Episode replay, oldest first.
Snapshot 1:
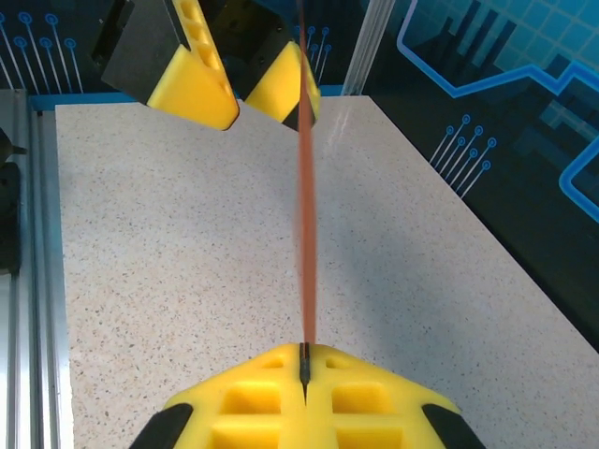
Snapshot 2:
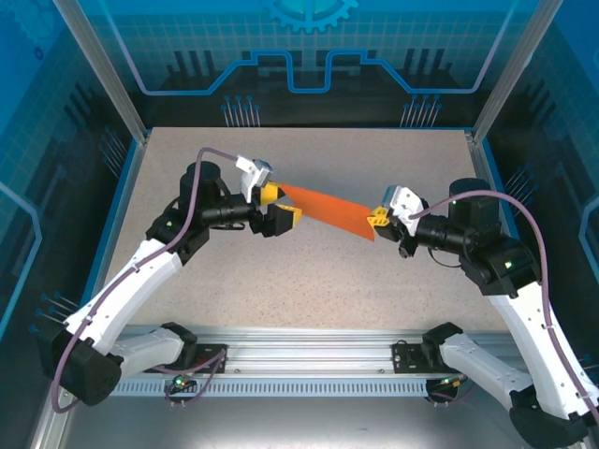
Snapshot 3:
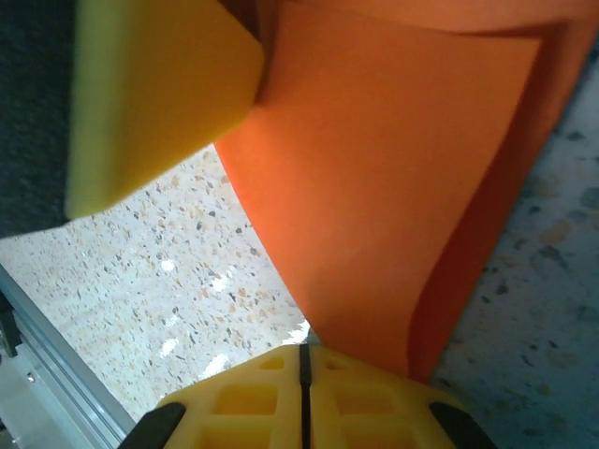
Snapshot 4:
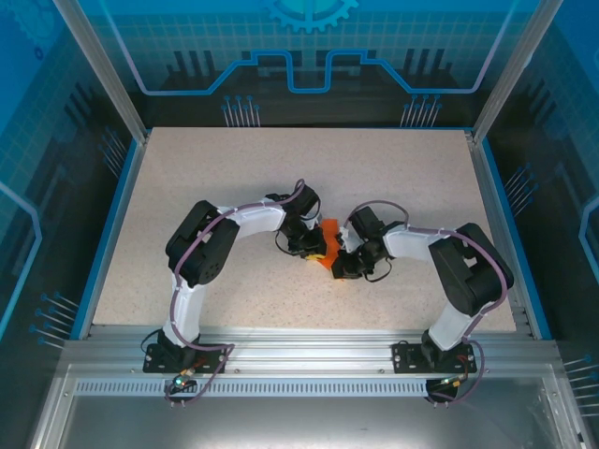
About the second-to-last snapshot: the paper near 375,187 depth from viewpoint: 6 cm
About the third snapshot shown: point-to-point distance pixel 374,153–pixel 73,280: 19 cm
